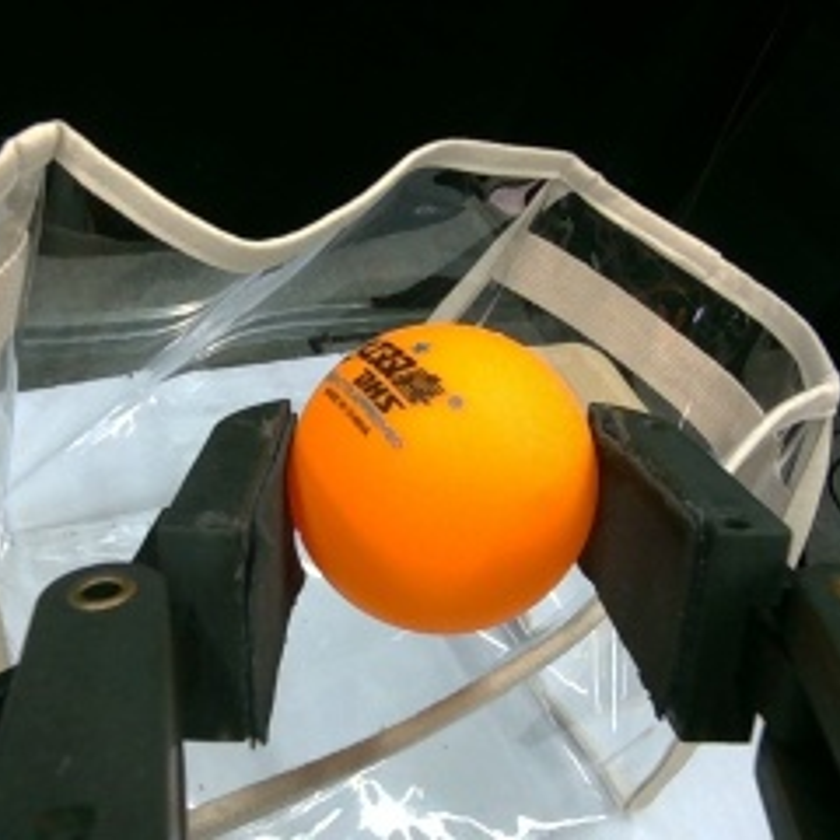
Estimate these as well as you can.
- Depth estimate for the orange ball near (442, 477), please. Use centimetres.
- 6.9 centimetres
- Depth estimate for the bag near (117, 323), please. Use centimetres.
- 26.1 centimetres
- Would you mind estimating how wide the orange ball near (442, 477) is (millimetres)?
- 32 millimetres
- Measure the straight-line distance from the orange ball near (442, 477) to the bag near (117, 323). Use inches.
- 8.6 inches
